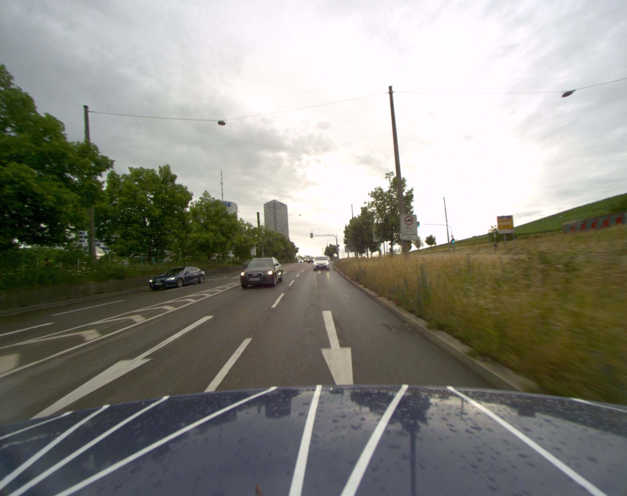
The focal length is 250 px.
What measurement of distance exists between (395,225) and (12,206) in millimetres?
21610

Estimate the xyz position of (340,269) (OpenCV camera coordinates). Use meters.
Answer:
(2.62, 2.07, 24.22)

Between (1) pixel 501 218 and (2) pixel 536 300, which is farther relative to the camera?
(1) pixel 501 218

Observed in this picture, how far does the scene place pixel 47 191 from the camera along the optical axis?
11.3 metres

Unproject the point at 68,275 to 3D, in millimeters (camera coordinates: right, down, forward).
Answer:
(-13497, 1546, 14418)

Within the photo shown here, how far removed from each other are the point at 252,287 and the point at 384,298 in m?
9.20

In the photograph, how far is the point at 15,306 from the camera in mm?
11323

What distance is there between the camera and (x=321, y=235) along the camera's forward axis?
2037 inches

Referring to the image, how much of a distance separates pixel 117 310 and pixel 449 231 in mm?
55689

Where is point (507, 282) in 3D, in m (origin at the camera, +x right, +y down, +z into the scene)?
(4.73, 0.84, 6.03)

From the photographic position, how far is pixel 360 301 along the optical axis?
29.0ft

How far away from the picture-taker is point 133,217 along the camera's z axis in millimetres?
20399

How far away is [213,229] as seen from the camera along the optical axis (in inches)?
1189

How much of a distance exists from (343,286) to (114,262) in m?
14.9

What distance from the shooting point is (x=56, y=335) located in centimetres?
647

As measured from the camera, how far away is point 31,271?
1287 centimetres

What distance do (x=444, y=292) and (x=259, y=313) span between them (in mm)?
5301

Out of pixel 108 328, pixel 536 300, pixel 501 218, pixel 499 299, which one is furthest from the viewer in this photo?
pixel 501 218

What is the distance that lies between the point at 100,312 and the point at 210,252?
63.1 ft

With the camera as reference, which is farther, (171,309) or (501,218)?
(501,218)

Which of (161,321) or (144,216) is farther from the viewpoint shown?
(144,216)

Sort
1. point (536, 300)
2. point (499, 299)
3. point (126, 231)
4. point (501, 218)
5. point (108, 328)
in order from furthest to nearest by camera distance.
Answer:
point (501, 218)
point (126, 231)
point (108, 328)
point (499, 299)
point (536, 300)

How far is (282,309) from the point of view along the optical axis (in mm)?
8162
